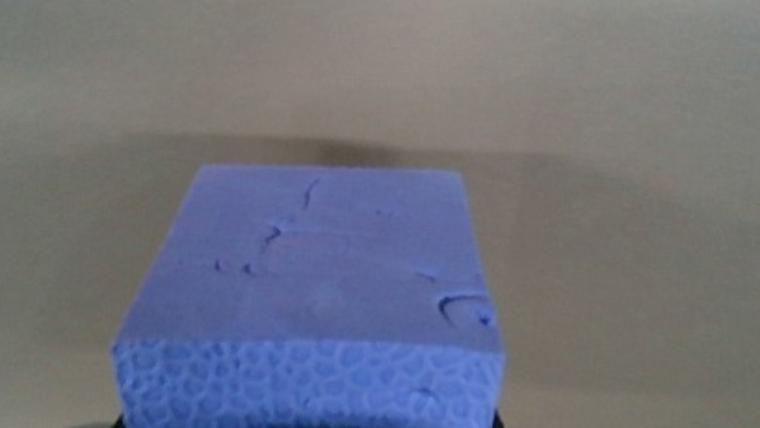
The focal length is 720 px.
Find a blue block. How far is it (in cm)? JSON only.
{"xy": [309, 356], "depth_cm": 10.7}
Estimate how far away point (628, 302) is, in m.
0.219
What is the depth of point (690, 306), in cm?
21.8
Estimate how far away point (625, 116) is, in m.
0.197
